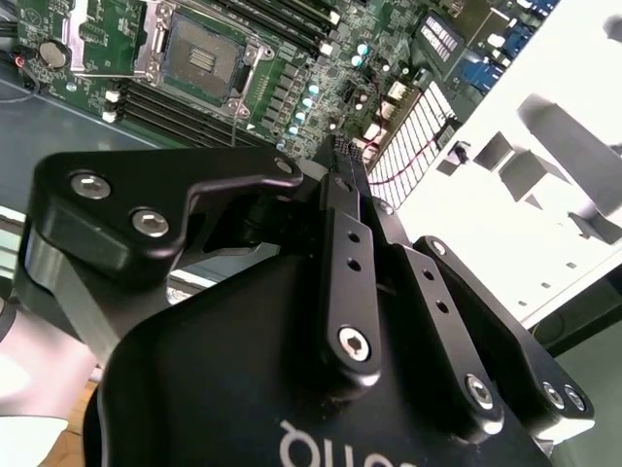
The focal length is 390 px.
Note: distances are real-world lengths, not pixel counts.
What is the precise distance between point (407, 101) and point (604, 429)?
1.983 metres

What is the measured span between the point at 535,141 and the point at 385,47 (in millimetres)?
172

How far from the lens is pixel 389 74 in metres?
0.307

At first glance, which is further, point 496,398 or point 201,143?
point 201,143

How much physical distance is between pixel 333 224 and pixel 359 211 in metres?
0.026

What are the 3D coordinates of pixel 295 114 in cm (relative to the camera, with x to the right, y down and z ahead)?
(-1.1, -10.1, 33.0)

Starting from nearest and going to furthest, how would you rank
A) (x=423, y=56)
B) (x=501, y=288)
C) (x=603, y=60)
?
(x=423, y=56) → (x=603, y=60) → (x=501, y=288)

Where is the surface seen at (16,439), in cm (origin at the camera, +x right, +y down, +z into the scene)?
(-29.6, 20.9, 38.5)

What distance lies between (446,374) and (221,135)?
1.046 ft

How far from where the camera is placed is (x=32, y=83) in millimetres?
328

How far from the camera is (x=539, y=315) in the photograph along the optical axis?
1.691 ft

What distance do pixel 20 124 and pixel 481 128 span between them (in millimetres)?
332

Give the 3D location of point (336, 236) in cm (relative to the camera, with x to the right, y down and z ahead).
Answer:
(0.7, 0.1, 9.6)

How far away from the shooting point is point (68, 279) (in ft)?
0.243

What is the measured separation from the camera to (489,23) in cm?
19.1

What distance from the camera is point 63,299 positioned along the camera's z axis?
7.7 cm

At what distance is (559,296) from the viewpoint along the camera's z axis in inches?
19.38

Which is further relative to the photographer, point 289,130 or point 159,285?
point 289,130

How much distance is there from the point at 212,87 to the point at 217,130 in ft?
0.131

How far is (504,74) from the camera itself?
167 millimetres

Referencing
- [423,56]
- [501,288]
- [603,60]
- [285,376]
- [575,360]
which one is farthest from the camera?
[575,360]

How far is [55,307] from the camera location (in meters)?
0.084

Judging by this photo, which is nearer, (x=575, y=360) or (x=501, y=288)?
(x=501, y=288)
